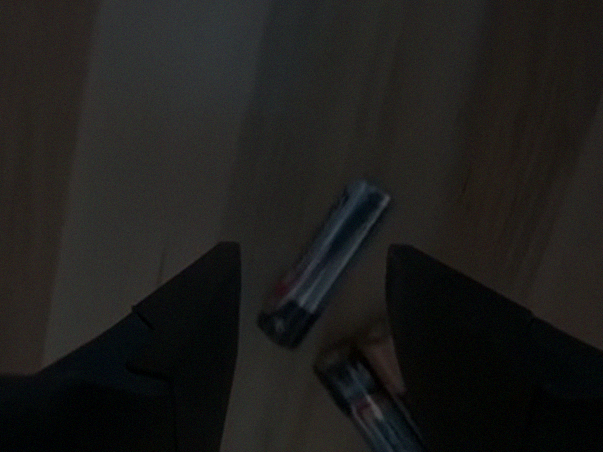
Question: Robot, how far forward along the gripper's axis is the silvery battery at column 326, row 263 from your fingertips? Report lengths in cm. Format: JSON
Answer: {"estimate_cm": 3.8}

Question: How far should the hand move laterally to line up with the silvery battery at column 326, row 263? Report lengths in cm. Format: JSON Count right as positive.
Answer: {"right_cm": 0.6}

